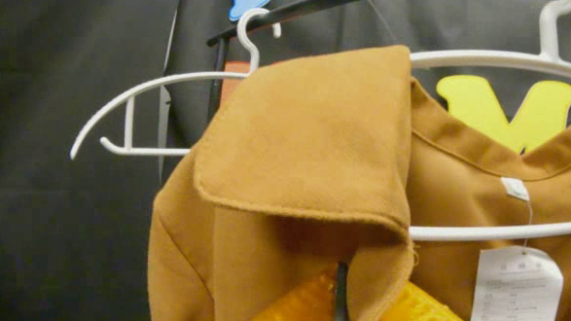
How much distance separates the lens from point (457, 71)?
536mm

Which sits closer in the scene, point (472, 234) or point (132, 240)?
point (472, 234)

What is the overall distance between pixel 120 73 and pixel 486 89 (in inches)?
36.38

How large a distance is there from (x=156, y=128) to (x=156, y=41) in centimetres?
29.4

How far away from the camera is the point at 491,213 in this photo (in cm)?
12.7

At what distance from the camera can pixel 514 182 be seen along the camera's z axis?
5.09 inches

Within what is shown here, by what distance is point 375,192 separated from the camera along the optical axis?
0.07 metres

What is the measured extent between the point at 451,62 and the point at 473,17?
0.61 m

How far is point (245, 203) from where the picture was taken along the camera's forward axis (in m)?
0.07

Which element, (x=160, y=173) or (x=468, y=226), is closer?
(x=468, y=226)

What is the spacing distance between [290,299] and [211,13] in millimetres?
955

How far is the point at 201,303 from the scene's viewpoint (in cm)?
14.0

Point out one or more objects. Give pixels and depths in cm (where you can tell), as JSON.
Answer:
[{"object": "brown garment", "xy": [310, 162], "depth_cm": 8.0}, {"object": "white hanger", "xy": [535, 65]}]

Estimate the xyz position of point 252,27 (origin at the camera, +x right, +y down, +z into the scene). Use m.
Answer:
(-0.042, -0.158, 0.306)

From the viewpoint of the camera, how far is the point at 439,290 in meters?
0.13

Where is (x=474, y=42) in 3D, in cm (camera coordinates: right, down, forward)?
(39.0, -28.2, 52.2)

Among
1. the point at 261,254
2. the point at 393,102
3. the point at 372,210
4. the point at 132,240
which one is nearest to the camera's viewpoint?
the point at 372,210

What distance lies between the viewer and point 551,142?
12.5 cm
